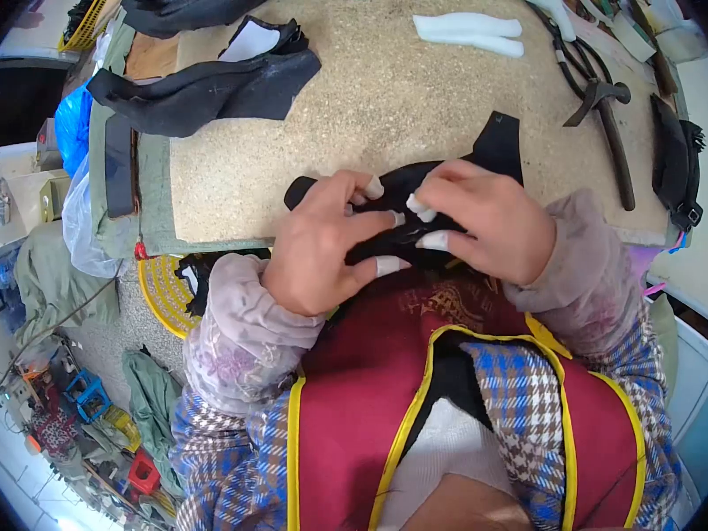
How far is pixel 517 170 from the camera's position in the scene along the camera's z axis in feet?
0.582

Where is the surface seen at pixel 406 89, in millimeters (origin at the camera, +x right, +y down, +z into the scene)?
(50, -170, 219)

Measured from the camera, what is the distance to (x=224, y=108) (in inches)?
8.99

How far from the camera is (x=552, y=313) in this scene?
0.166 m

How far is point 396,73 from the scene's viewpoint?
0.701 ft

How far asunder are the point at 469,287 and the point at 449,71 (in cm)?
22.5

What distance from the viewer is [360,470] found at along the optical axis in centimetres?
12.9

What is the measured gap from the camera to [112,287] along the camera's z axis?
1019 mm

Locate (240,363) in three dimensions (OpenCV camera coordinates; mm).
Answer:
(-87, 75, 186)

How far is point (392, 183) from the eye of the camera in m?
0.247

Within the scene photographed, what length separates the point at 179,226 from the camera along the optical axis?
273mm

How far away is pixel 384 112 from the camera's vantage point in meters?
0.228

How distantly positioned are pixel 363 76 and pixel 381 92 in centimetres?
2.5

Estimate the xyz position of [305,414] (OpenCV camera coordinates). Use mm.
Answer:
(-31, 95, 154)

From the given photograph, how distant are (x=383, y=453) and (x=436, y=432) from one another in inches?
1.43
